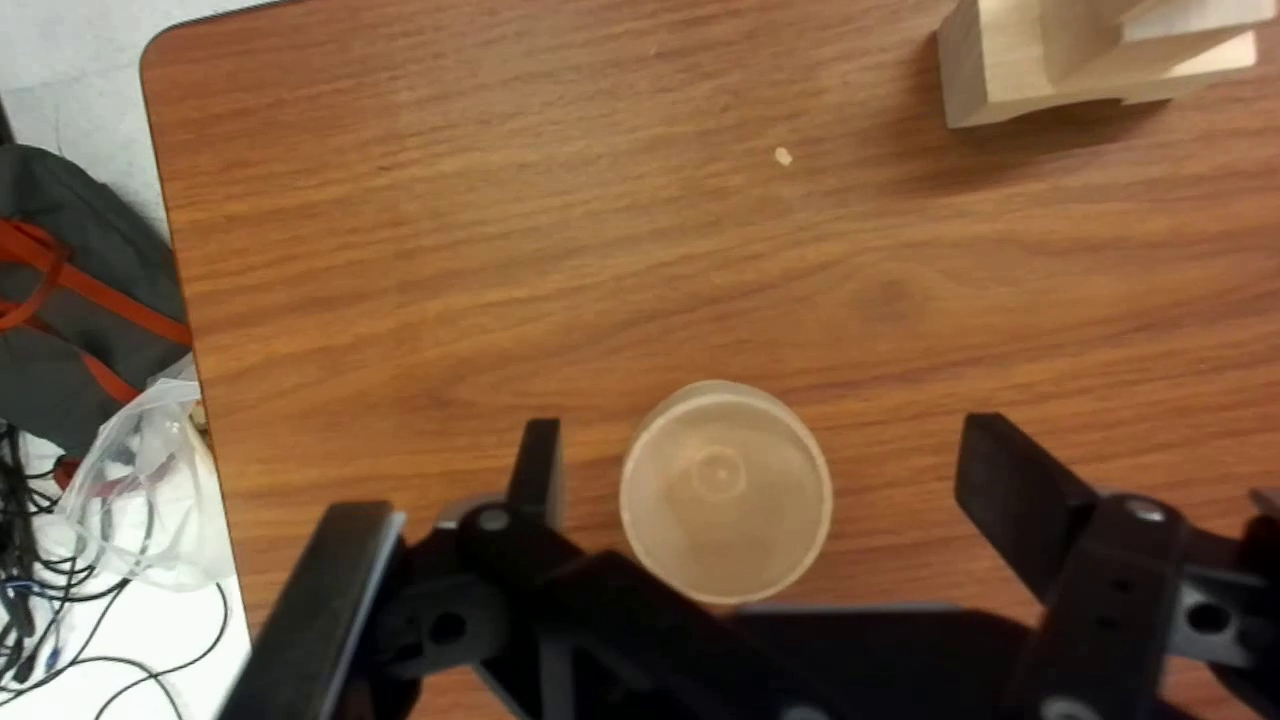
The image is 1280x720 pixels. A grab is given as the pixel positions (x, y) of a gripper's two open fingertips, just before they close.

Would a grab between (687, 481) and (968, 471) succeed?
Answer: No

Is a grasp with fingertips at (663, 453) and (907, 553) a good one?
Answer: No

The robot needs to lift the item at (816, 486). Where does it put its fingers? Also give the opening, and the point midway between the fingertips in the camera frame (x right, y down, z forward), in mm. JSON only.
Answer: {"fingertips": [[583, 471], [857, 452]], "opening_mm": 65, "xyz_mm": [18, 24, 174]}

